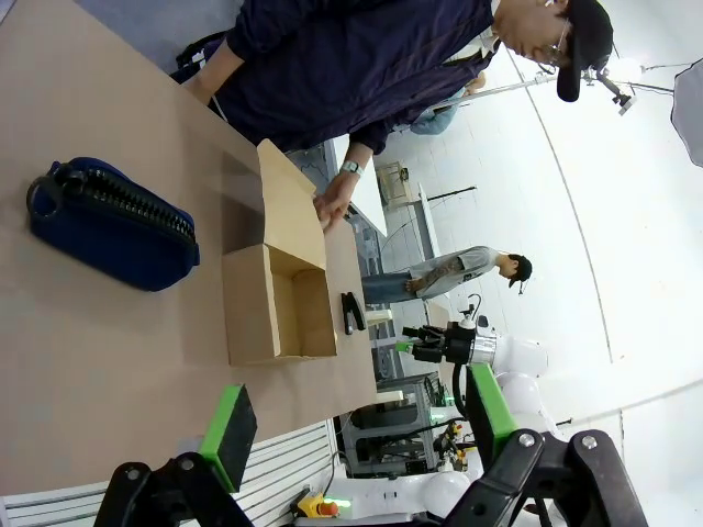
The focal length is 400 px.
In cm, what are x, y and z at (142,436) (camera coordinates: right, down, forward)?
(-24.9, 19.8, 39.8)

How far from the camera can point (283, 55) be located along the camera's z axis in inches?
26.27

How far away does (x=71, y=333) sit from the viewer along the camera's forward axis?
1.129 feet

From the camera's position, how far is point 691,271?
3.197 metres

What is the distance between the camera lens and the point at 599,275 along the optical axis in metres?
3.689

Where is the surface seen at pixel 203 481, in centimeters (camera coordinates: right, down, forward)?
(-4.0, 5.7, 9.1)

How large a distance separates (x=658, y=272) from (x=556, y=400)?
1775mm

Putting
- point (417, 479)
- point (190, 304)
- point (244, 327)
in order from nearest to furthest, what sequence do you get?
point (190, 304)
point (244, 327)
point (417, 479)

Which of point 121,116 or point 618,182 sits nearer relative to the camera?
point 121,116

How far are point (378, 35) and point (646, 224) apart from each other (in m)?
4.330

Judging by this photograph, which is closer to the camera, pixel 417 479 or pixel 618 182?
pixel 417 479

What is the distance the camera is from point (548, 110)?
425.9 cm

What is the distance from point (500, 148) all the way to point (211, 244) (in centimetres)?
453.4

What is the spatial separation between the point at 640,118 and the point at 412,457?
4.594m

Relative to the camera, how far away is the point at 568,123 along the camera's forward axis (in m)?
4.124

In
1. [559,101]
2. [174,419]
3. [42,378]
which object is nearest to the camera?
[42,378]

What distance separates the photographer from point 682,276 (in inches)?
127.65

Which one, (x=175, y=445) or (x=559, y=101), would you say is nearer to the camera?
(x=175, y=445)

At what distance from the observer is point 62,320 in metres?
0.335

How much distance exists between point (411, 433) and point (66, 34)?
2631mm

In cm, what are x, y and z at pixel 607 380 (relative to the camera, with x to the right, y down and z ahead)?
(262.6, 114.2, 340.0)

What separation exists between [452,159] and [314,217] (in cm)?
422.1

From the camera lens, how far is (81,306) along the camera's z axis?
364 mm
